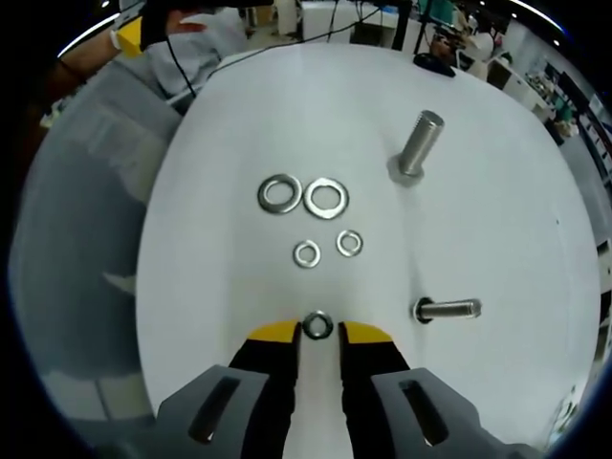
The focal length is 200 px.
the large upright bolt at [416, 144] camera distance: 4.8 inches
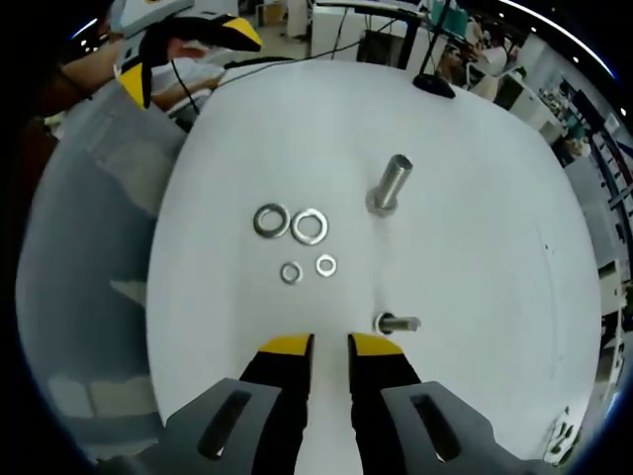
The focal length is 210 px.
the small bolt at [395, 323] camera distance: 5.2 inches
